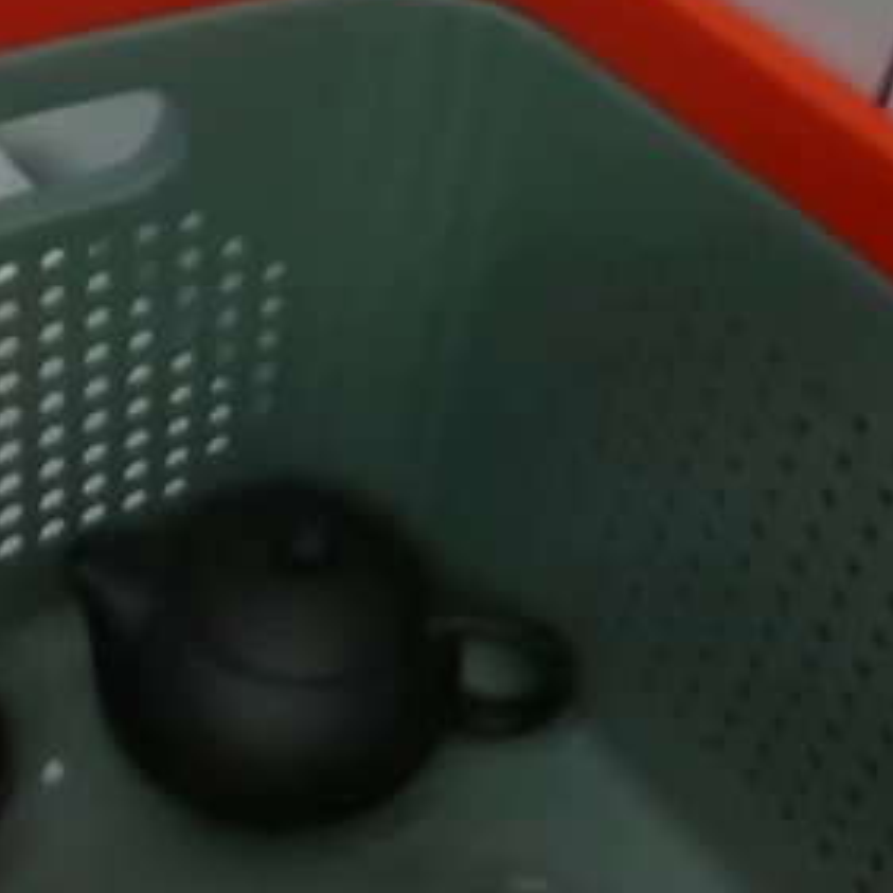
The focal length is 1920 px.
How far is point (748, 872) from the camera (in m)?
0.442
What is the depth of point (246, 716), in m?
0.421
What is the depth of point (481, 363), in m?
0.450
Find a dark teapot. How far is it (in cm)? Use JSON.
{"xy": [278, 649], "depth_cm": 42.6}
